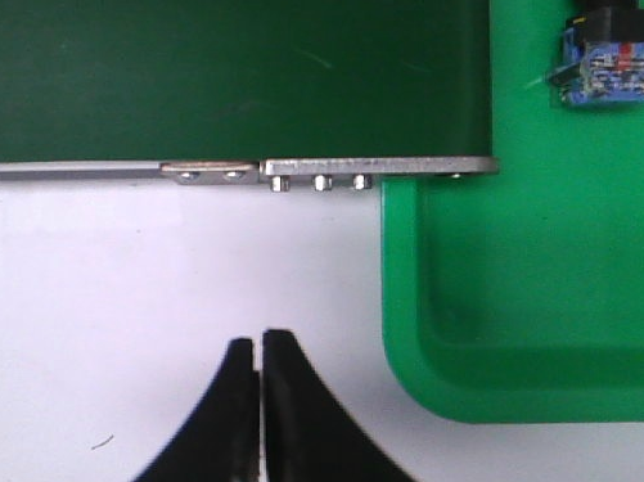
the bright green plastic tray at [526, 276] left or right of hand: Right.
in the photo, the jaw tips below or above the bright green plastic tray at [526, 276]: Below.
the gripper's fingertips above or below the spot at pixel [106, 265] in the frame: Below.
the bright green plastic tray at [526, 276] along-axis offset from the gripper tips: 15.5 centimeters.
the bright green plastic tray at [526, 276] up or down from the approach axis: Down.
